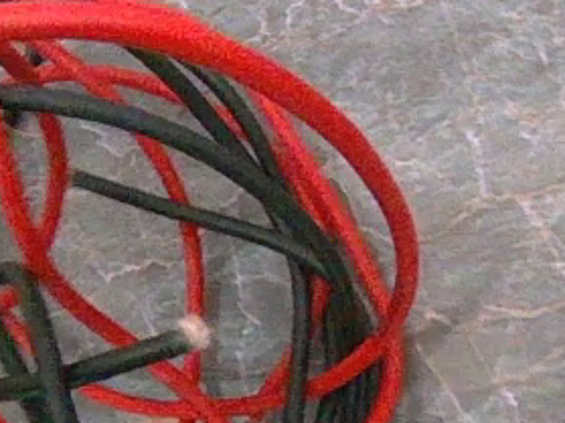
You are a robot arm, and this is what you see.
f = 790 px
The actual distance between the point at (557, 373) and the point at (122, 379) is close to 85 millimetres.
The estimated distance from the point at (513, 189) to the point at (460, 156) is 11 millimetres.
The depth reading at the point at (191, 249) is 155 millimetres.
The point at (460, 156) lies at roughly 137 millimetres from the camera.
